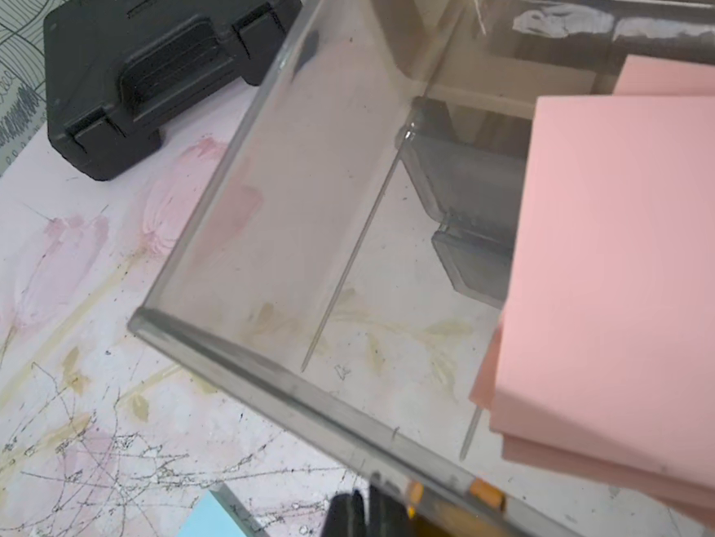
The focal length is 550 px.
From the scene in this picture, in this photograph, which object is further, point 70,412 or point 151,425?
point 70,412

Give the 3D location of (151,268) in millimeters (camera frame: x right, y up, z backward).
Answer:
(-160, 2, -425)

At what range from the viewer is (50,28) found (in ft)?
1.65

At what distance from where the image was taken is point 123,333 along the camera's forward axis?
409 millimetres

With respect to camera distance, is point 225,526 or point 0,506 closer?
point 225,526

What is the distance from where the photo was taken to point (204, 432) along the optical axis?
355mm

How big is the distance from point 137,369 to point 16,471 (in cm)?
10.3

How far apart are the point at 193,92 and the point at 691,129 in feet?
1.32

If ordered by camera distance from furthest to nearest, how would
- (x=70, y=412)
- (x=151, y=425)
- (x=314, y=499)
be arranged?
(x=70, y=412) > (x=151, y=425) > (x=314, y=499)

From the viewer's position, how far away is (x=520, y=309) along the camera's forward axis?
11.4 centimetres

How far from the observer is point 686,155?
11.2 cm

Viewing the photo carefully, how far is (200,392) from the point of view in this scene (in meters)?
0.37

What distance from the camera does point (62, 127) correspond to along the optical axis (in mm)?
431

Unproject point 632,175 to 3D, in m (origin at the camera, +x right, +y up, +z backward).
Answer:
(0.058, 0.019, -0.115)

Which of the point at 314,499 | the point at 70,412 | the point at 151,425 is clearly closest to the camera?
the point at 314,499

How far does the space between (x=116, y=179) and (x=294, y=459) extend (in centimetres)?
29.5

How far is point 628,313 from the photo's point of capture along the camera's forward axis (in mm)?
106

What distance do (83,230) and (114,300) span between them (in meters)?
0.09

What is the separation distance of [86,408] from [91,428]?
0.02 meters

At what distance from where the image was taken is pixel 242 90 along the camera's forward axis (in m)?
0.47

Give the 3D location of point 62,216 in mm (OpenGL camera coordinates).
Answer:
(-264, 45, -487)

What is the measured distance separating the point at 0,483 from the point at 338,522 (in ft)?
1.32

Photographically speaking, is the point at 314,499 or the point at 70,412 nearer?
the point at 314,499
